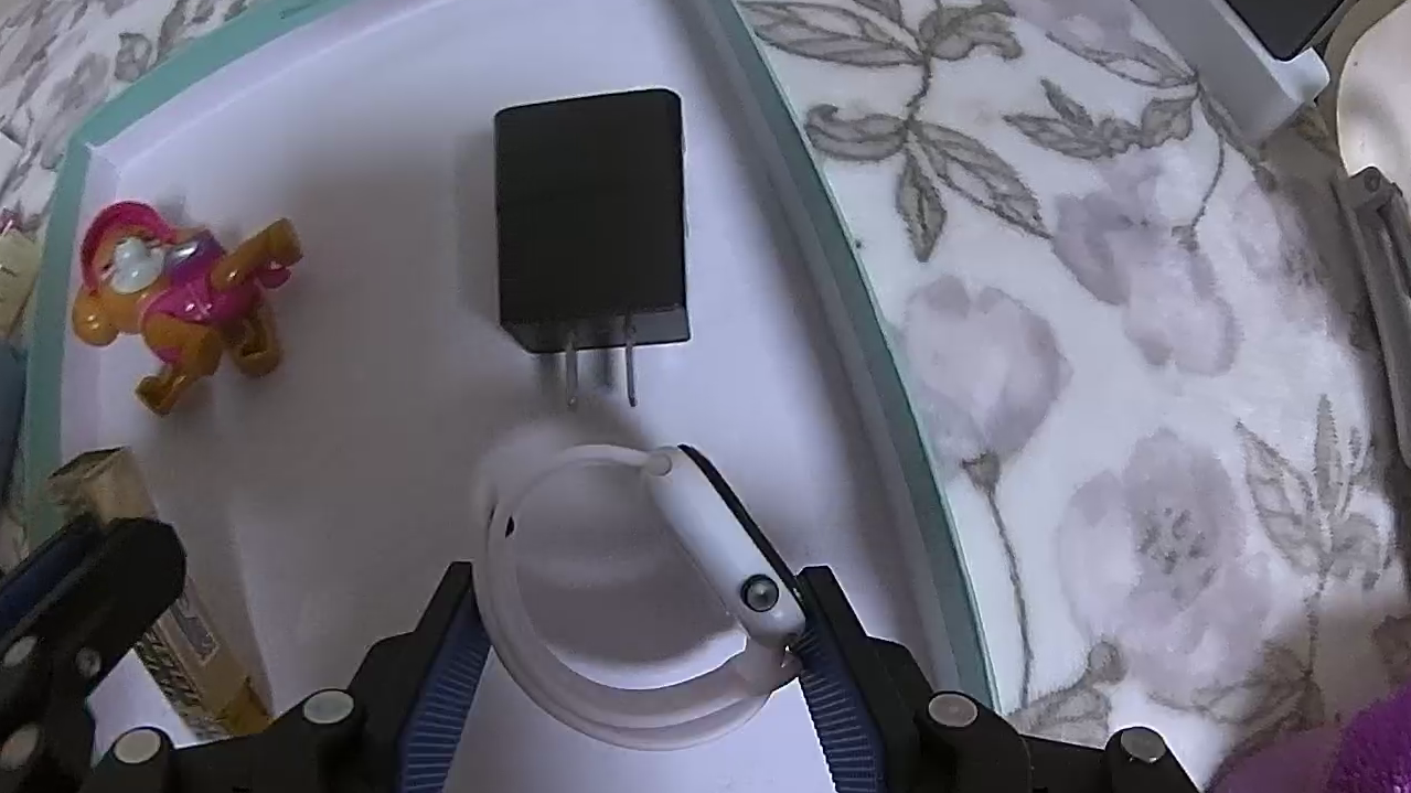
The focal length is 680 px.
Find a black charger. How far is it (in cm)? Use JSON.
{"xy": [592, 206], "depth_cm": 13.3}
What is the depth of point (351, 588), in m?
0.150
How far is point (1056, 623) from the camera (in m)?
0.128
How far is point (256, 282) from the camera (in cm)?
15.9
